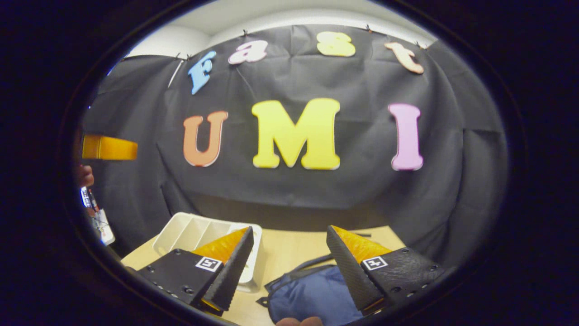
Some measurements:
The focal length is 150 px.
- Compute the depth of pixel (241, 90) in camera coordinates. Reply in plain English.
- The z-distance from the camera to pixel (241, 90) is 22.8 in.
- How far from the camera would you say pixel (404, 222) is? Reply in plain English.
- The photo places pixel (404, 222) at a depth of 20.8 in.
- Pixel (211, 103) vs pixel (372, 160): how much deeper into the scene is the first? Reply in plain English.
- Pixel (211, 103) is farther from the camera than pixel (372, 160) by 3.9 in.
- Please report the distance between the lens and pixel (349, 207). Reply in plain English.
- The camera's distance to pixel (349, 207) comes out to 22.3 in.
- Need depth of pixel (312, 154) from the camera. Reply in plain English.
- In this image, the depth of pixel (312, 154) is roughly 22.4 in.
- Please report the distance between the lens and pixel (346, 212). Reply in plain English.
- Pixel (346, 212) appears at a camera distance of 22.8 in.
